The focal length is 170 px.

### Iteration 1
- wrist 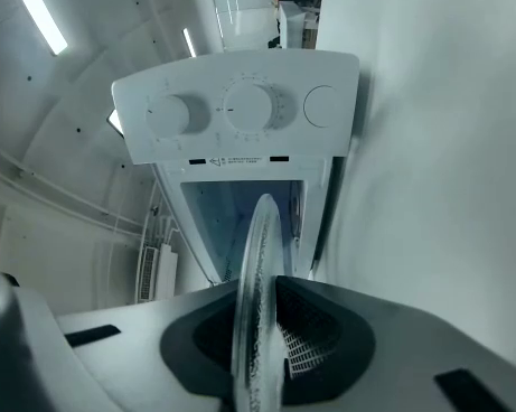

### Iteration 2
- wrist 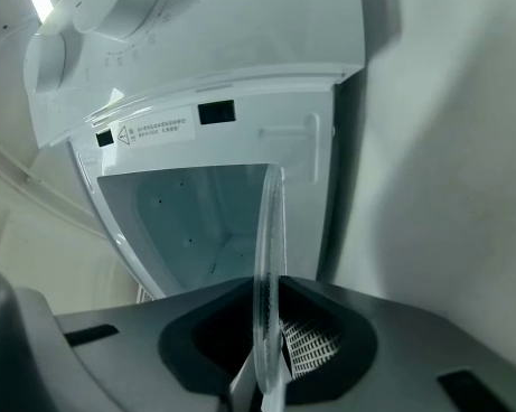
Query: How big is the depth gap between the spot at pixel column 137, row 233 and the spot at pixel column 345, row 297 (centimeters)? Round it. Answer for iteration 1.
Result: 268 cm
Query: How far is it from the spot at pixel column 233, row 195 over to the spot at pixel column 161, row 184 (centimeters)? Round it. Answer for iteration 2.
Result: 19 cm
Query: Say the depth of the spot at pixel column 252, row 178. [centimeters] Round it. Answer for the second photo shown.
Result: 38 cm
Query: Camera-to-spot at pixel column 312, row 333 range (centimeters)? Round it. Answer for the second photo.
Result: 7 cm
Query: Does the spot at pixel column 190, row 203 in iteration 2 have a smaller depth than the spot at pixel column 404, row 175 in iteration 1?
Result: No
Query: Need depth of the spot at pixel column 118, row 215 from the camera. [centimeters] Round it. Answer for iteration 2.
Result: 16 cm
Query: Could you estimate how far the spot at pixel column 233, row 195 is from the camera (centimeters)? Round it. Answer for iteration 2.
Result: 41 cm
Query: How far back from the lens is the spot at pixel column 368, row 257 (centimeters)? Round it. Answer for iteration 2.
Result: 8 cm
